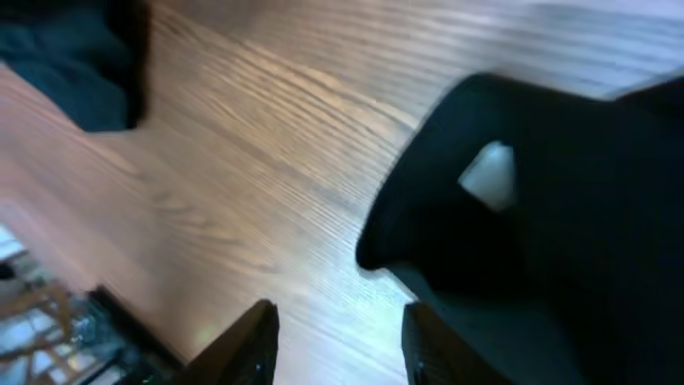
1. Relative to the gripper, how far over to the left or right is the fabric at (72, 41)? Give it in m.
Left: 0.235 m
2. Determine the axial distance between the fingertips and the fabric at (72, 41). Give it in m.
0.254 m
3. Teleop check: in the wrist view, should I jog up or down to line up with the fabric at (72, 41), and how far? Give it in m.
Up: 0.066 m
